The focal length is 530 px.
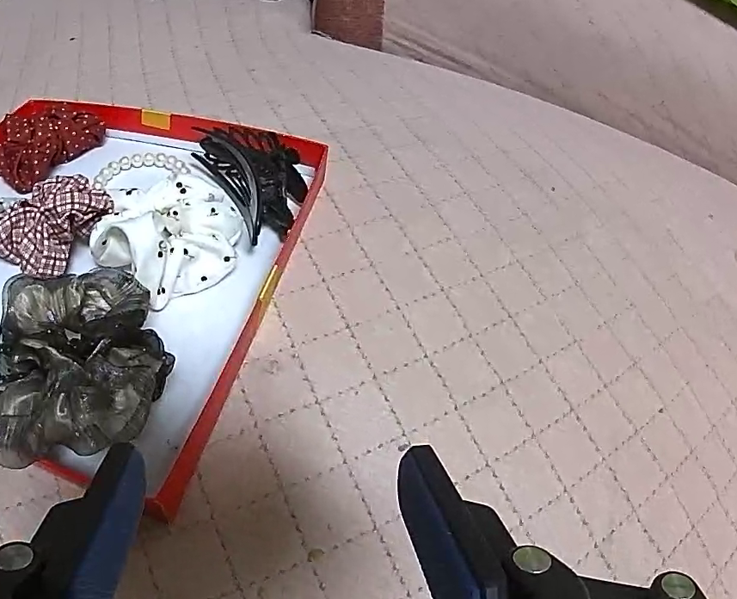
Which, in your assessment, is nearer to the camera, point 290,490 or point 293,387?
point 290,490

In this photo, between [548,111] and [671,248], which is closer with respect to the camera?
[671,248]

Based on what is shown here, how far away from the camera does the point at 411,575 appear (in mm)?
207

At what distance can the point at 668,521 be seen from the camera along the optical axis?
242mm

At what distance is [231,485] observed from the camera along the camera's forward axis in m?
0.22

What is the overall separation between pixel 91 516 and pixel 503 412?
23.2 cm

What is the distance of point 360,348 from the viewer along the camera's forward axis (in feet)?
0.93

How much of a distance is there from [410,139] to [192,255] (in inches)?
9.00

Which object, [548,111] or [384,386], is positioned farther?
[548,111]

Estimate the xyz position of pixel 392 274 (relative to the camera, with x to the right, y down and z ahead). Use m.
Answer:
(0.015, -0.015, 0.322)

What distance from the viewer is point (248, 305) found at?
281 millimetres

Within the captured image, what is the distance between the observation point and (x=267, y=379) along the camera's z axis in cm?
26.0

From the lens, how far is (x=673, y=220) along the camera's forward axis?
417mm

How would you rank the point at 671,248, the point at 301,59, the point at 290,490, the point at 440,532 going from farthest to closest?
the point at 301,59, the point at 671,248, the point at 290,490, the point at 440,532

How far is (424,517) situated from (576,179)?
0.40 m

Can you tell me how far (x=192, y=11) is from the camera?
0.54 meters

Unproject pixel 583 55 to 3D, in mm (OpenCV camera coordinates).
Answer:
(249, -266, 509)

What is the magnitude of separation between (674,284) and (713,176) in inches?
9.92

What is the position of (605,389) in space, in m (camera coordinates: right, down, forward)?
(0.146, 0.052, 0.294)

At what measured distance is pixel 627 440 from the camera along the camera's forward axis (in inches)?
10.77

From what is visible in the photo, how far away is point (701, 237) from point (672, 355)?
15.9cm

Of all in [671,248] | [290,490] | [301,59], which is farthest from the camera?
[301,59]

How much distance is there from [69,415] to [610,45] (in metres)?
0.59
